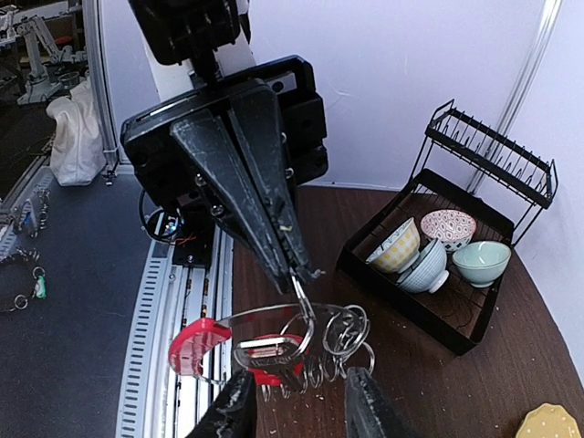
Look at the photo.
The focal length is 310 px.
1. which is deeper the surface at [304, 40] or the surface at [510, 363]
A) the surface at [304, 40]
B) the surface at [510, 363]
A
2. which is deeper the surface at [254, 274] or the surface at [499, 127]
A) the surface at [254, 274]
B) the surface at [499, 127]
B
3. which is deeper the surface at [378, 33] or the surface at [377, 189]
A) the surface at [377, 189]
B) the surface at [378, 33]
A
4. Please give distance of the surface at [510, 363] from the surface at [378, 33].
A) 0.405m
B) 0.232m
C) 0.708m
D) 0.133m
C
5. the depth at the surface at [42, 256]?
A) 0.456m
B) 0.276m
A
